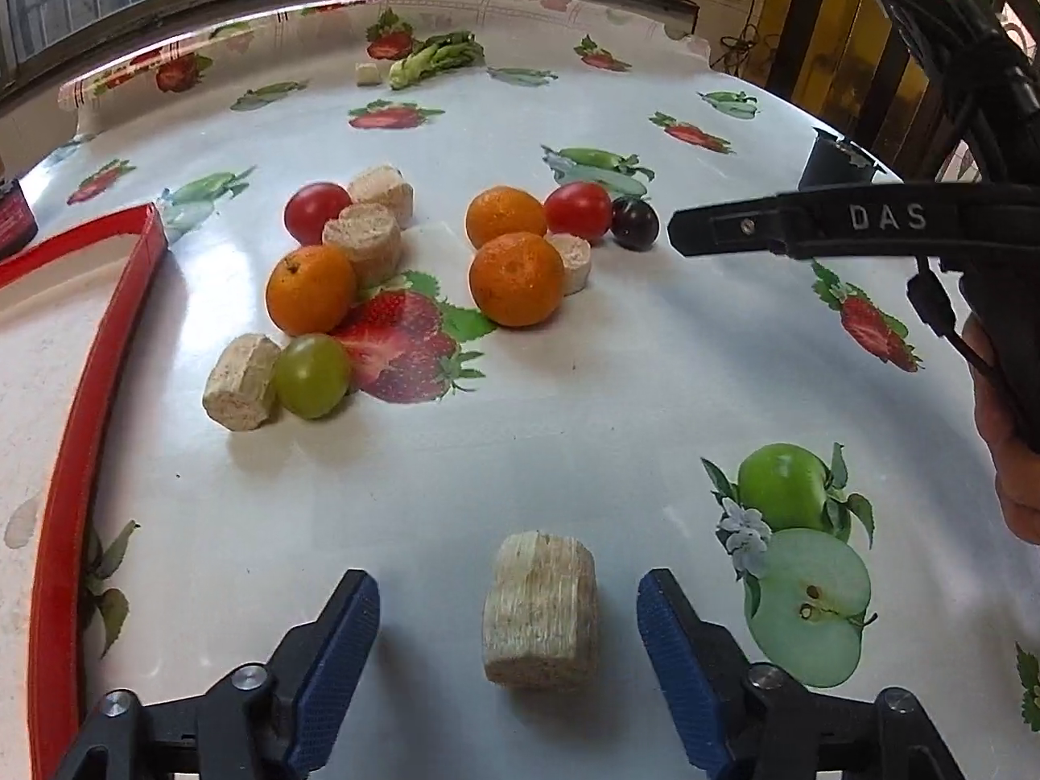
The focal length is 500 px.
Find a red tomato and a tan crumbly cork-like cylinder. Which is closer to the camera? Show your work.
Red tomato: pixel (319, 202), depth: about 19.4 cm
Tan crumbly cork-like cylinder: pixel (542, 602), depth: about 10.7 cm
Comparison: 10.7 < 19.4
Closer: tan crumbly cork-like cylinder
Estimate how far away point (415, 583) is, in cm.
13.3
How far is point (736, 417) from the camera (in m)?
0.18
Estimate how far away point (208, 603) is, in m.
0.12
